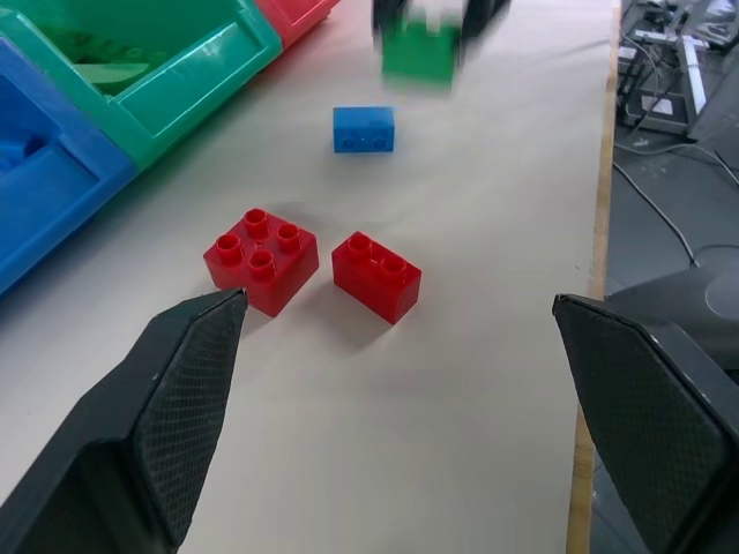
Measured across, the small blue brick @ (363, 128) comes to 3.3 cm.
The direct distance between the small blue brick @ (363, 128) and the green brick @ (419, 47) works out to 4.8 cm.
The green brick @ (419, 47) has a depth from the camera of 21.3 cm.
